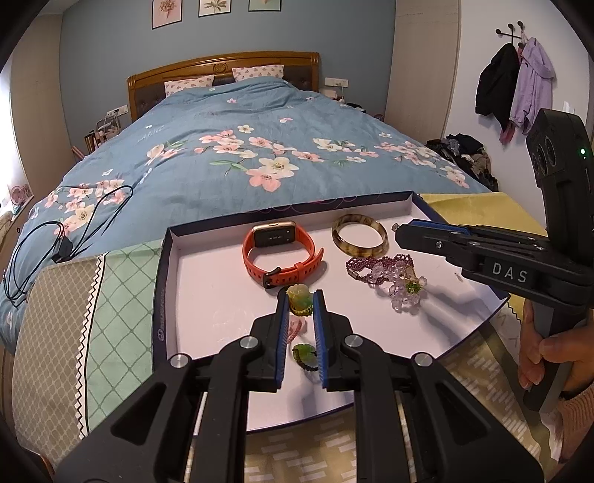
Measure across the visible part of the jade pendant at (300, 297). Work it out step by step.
Real size ≈ 1.9 cm
Endpoints: (298, 284), (303, 316)
Size in pixels = √((303 − 298)² + (316 − 284)²) = 32 px
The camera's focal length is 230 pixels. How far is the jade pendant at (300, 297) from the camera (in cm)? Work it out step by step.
Distance from the camera = focal length × real size ÷ size in pixels = 230 × 1.9 ÷ 32 = 13.7 cm
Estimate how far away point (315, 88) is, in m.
1.839
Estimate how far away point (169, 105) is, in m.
1.273
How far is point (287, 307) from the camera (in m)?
0.106
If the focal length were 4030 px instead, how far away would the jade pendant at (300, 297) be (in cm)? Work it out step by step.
Distance from the camera = focal length × real size ÷ size in pixels = 4030 × 1.9 ÷ 32 = 239.3 cm
